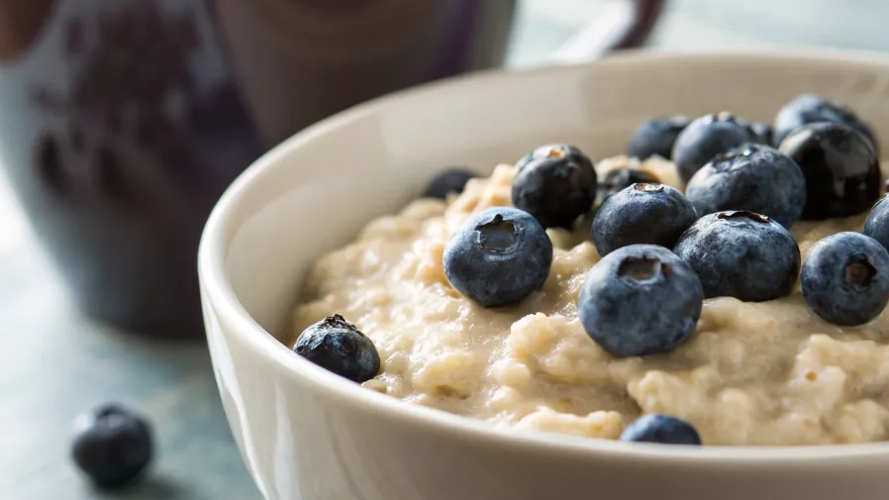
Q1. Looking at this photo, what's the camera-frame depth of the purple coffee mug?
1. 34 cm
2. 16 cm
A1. 1.

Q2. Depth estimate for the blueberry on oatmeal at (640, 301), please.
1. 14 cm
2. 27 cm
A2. 2.

